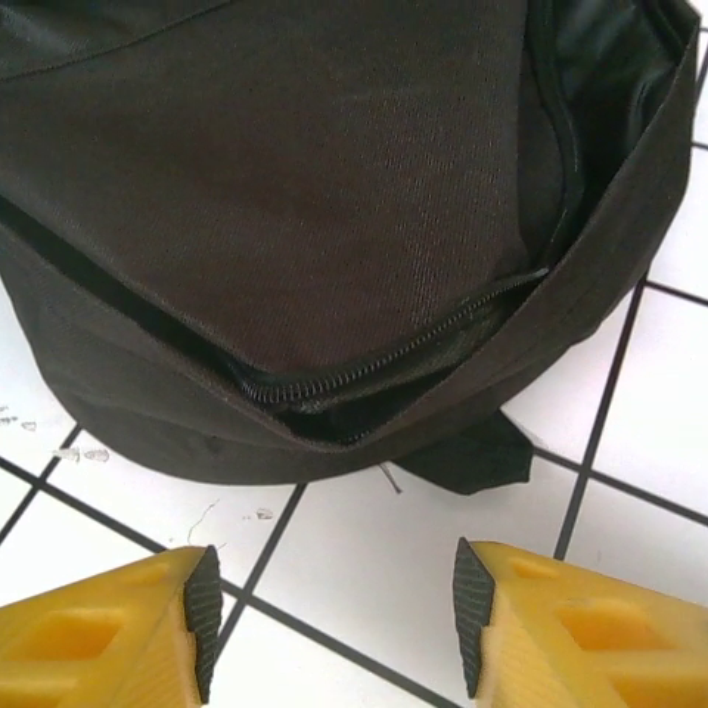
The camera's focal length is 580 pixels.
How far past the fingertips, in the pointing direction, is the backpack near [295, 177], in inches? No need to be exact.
Estimated 5in.

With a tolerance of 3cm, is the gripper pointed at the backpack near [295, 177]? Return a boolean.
False

